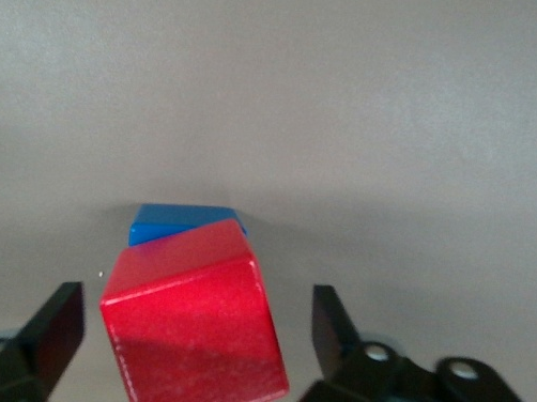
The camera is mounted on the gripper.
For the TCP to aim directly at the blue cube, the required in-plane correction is 2.1 cm to the left and 2.5 cm up.
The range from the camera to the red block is 12.6 cm.
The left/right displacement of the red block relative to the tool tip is 0.3 cm to the left.
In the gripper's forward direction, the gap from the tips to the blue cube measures 2.0 cm.
